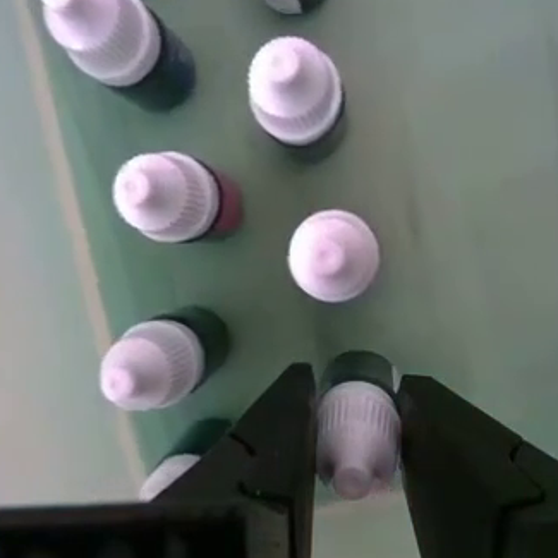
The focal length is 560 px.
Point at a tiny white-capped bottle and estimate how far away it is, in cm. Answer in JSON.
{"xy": [167, 352], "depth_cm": 10.6}
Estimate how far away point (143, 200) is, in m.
0.099
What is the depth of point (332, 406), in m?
0.094
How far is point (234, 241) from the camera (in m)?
0.142
